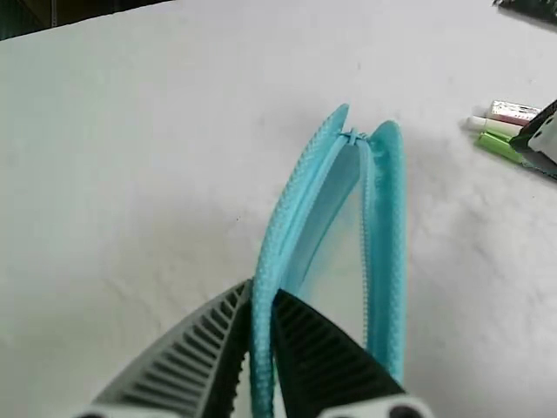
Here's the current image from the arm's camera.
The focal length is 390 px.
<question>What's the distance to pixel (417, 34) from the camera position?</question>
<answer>40.6 cm</answer>
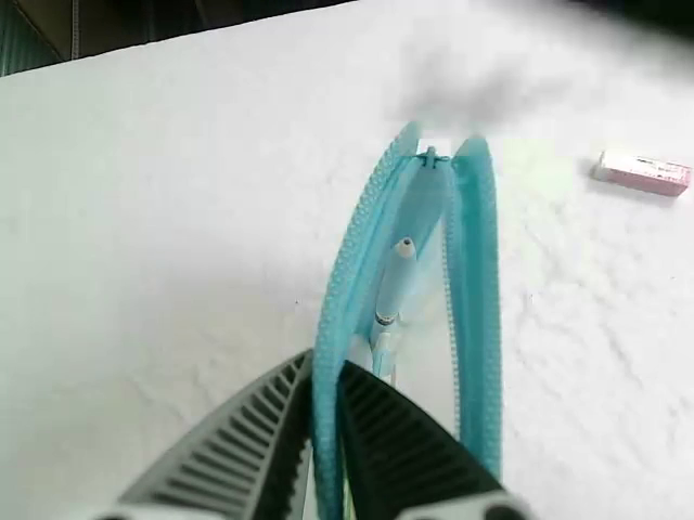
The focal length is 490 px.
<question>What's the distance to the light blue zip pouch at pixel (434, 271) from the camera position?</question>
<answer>33.7 cm</answer>
